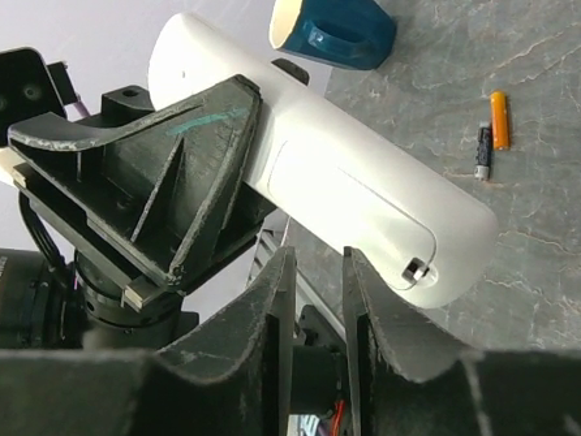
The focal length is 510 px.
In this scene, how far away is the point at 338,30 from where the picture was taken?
0.470 m

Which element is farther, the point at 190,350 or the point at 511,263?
the point at 511,263

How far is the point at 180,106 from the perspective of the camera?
0.176 meters

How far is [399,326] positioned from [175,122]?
0.122 metres

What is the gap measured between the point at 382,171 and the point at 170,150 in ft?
0.262

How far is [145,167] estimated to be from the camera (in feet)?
0.659

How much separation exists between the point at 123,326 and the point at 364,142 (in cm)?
17.1

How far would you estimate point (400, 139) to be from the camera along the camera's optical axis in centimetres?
47.0

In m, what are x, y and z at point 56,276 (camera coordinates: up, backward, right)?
(-0.030, -0.273, -0.121)

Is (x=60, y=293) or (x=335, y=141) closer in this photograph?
(x=335, y=141)

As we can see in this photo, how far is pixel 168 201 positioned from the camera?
19.9 centimetres

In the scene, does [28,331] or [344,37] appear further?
[344,37]

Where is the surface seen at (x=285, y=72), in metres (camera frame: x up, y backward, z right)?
(0.052, -0.178, -0.001)

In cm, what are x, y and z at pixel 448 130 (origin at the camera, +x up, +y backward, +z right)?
(7.1, -40.7, 13.0)

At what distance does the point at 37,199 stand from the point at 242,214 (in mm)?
88

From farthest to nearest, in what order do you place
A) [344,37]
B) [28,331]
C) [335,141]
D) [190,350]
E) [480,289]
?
[344,37]
[480,289]
[28,331]
[335,141]
[190,350]

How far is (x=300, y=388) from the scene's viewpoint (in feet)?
1.487

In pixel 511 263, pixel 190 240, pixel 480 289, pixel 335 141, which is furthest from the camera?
pixel 480 289

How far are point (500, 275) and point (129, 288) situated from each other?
0.242 meters

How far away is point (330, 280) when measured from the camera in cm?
55.2

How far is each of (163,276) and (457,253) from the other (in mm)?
108

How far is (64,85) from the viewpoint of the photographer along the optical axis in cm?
27.4

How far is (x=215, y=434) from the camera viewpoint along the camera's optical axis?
0.050 m
